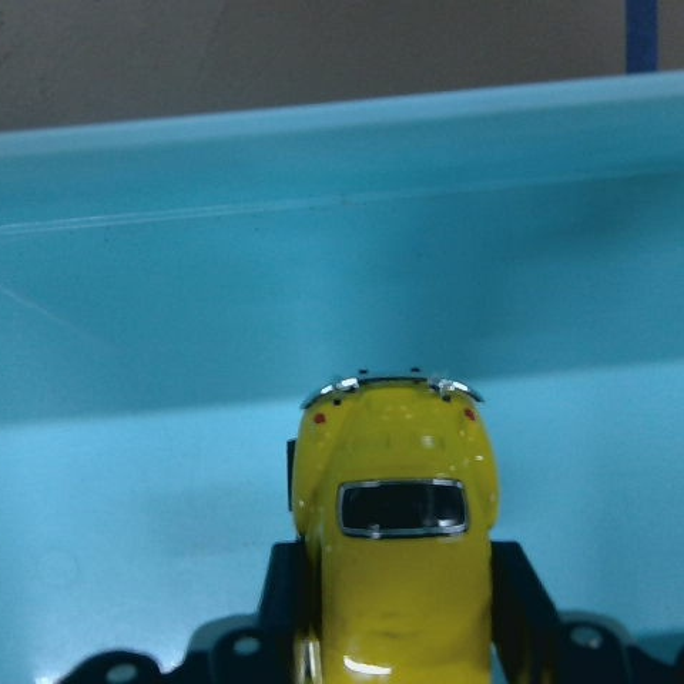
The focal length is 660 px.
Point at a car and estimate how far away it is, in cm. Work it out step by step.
Location: (392, 470)
Opposite edges: (295, 527), (490, 527)
Size in the image = 490 - 295 = 195 px
Real size ≈ 4.4 cm
Depth = focal length × real size / size in the image = 660 × 4.4 / 195 = 14.9 cm
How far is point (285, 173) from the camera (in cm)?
15.6
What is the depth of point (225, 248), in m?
0.204
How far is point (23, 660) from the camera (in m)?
0.228
